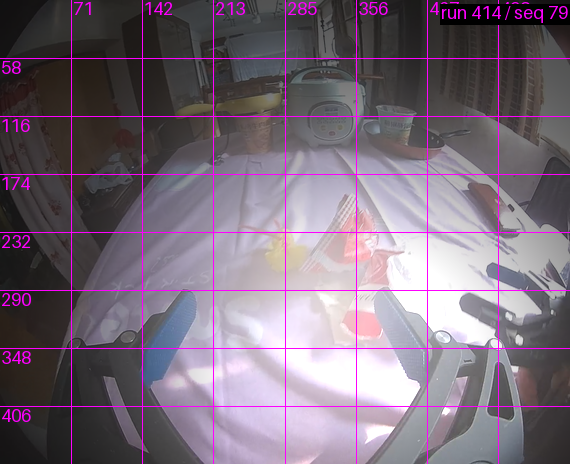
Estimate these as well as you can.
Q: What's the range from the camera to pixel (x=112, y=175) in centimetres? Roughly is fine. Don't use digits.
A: one hundred thirty-four centimetres
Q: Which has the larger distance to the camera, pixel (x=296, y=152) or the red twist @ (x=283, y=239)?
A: pixel (x=296, y=152)
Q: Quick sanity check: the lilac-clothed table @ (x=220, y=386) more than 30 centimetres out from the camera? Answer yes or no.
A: no
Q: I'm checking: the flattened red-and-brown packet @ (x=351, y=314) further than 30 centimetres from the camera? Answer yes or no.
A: no
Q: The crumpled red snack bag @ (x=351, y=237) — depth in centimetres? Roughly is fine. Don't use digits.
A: twenty centimetres
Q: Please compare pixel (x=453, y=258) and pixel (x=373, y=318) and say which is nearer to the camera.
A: pixel (x=373, y=318)
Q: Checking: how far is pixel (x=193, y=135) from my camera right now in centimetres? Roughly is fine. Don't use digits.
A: two hundred three centimetres
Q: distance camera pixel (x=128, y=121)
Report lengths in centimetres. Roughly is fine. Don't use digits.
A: one hundred seventy-five centimetres
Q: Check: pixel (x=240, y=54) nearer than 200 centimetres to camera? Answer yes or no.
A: no
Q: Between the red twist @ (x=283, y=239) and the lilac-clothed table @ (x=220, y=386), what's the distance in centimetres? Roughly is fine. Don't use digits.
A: eighteen centimetres
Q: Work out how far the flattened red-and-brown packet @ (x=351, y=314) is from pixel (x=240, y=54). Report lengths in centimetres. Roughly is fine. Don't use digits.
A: five hundred forty-three centimetres
